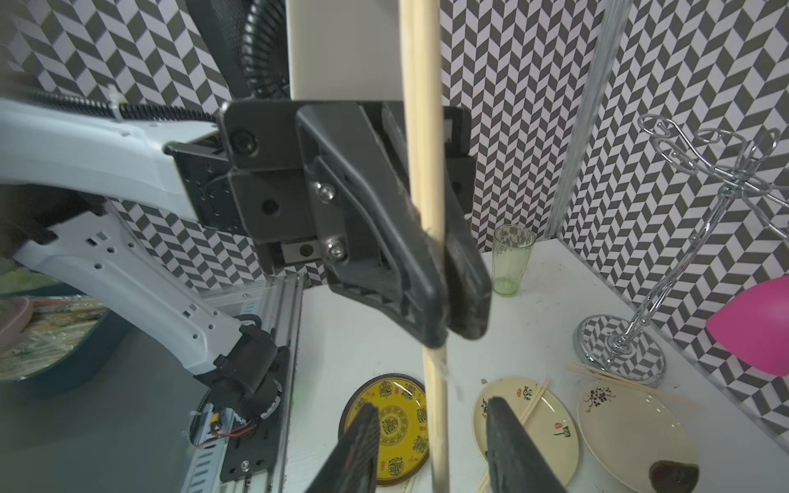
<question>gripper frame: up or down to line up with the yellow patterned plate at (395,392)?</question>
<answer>down</answer>
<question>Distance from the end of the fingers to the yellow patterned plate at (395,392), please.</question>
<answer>approximately 40.4 cm</answer>
